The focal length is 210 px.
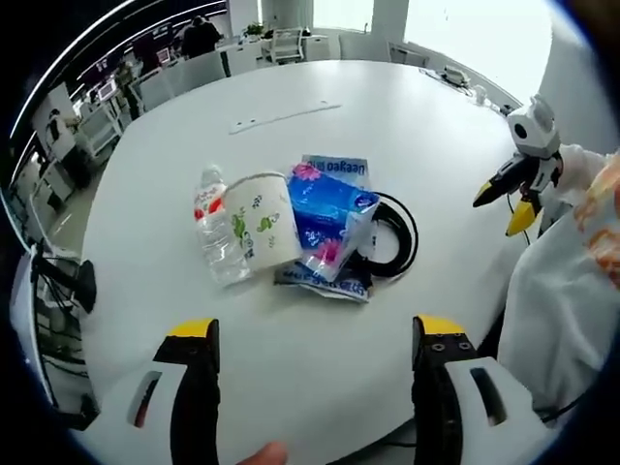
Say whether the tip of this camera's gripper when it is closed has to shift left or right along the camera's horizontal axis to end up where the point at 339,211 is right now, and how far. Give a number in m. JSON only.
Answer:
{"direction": "right", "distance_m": 0.023}

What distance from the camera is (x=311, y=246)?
0.687ft

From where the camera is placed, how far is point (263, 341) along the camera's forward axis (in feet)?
0.621

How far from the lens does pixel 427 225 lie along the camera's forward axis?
27.1cm

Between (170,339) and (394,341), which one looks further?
(394,341)

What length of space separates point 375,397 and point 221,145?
0.481 metres

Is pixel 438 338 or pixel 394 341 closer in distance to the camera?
pixel 438 338

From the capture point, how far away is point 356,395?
158 millimetres

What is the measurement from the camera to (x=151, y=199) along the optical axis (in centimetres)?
29.1

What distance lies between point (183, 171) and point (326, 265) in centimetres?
33.1

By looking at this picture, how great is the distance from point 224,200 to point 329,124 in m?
0.322

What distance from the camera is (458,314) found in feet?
0.658

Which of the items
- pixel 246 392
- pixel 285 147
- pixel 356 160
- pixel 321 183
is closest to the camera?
pixel 246 392

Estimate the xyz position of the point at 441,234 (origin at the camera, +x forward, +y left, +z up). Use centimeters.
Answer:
(26.2, -18.3, -0.6)

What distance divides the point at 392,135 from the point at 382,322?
1.238 feet

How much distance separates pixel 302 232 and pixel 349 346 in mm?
130

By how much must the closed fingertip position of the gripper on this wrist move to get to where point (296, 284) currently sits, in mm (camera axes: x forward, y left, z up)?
(71, 17, -2)

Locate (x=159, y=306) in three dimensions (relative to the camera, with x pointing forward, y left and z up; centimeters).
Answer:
(19.7, 20.6, -10.0)

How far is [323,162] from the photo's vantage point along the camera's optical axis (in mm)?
299

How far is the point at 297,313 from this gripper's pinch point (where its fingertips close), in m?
0.093

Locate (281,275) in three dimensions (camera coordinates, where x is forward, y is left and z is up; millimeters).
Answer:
(202, 35, -45)

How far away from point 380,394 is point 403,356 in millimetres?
51

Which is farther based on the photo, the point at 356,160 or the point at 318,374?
the point at 356,160

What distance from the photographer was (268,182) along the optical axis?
0.175m

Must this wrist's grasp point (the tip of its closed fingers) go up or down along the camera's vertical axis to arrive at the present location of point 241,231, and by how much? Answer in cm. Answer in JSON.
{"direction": "up", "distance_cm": 5.0}

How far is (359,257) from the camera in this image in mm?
219

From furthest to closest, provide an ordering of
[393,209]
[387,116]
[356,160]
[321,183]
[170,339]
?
[387,116] > [356,160] > [393,209] > [321,183] > [170,339]
